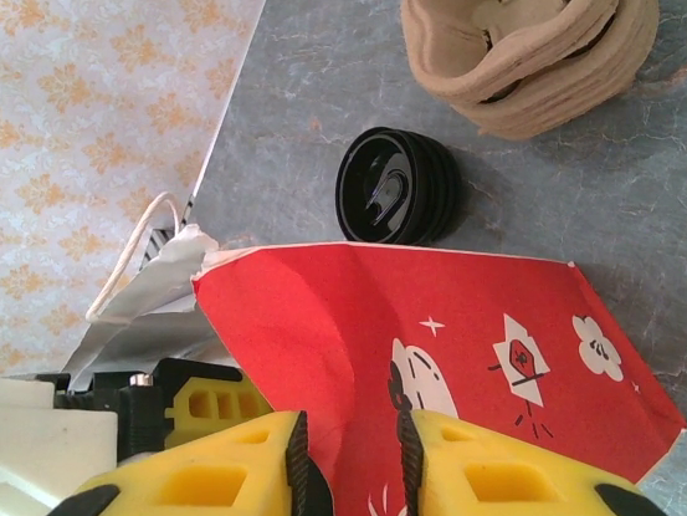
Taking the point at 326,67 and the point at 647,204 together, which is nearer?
the point at 647,204

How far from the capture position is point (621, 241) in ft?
0.936

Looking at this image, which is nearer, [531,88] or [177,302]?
[177,302]

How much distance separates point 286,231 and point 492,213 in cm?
23.8

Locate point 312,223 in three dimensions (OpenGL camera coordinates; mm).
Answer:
(-31, 35, -486)

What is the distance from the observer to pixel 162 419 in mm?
110

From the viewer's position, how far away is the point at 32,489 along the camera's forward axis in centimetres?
9.0

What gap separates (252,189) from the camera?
56.3 centimetres

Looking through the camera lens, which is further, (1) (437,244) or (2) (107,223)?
(2) (107,223)

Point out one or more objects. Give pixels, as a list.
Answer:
- red paper bag (473,315)

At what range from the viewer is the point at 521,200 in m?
0.331

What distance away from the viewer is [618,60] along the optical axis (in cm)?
22.1

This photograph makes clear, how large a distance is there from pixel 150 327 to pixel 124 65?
550 millimetres

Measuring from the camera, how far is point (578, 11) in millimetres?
194

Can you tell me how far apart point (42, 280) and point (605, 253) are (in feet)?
2.348

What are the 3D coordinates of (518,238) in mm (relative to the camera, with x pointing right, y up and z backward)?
(121, 14, -332)

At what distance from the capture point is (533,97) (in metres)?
0.239

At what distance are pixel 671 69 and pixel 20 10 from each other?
23.45 inches
